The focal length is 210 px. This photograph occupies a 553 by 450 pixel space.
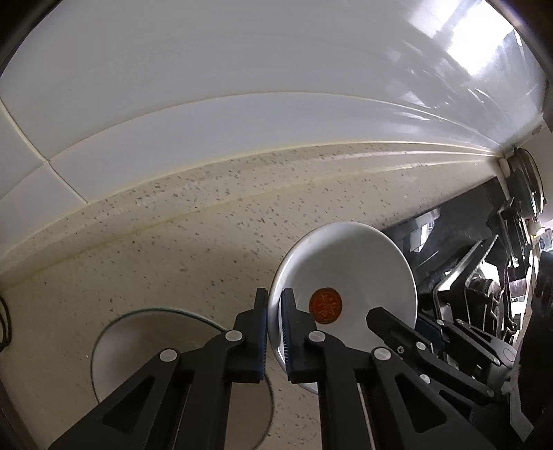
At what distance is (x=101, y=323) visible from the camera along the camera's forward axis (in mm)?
122

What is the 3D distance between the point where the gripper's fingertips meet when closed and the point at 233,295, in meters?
0.04

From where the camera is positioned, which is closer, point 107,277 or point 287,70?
point 287,70

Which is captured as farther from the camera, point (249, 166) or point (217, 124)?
point (249, 166)

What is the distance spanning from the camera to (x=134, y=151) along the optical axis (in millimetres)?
98

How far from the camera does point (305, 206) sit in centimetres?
19.5

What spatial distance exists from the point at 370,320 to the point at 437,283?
139 mm

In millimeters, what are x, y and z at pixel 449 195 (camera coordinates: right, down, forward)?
(302, -70, 269)

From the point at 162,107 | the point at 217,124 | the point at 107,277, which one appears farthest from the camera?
the point at 107,277

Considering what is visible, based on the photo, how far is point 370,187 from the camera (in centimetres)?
22.2

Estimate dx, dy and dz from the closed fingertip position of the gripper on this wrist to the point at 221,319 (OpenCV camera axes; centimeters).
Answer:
(-3.9, 2.7, 2.0)

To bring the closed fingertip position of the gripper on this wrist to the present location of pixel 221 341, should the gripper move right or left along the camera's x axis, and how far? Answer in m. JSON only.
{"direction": "left", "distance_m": 0.020}

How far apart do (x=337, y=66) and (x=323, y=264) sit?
5.23 inches

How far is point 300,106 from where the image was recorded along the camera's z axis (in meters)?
0.12

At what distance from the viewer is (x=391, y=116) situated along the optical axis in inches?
6.07

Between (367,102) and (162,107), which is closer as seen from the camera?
(162,107)

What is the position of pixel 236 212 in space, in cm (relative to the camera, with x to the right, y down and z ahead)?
(-3.1, -2.0, 17.8)

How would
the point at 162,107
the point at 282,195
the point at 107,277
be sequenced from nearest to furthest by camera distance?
the point at 162,107 → the point at 107,277 → the point at 282,195

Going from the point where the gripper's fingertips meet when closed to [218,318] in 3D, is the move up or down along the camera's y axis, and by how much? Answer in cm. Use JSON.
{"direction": "down", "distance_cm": 2.7}

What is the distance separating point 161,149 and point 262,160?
0.07m

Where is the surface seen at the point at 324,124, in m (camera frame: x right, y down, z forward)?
(0.039, -0.085, 0.144)

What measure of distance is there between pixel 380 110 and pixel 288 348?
18.5 centimetres

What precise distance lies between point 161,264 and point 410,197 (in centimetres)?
29.1

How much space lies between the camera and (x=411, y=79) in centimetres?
10.6

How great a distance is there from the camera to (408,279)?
13.0 centimetres

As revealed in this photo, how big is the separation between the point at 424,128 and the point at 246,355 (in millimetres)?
293

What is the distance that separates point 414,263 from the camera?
0.20 meters
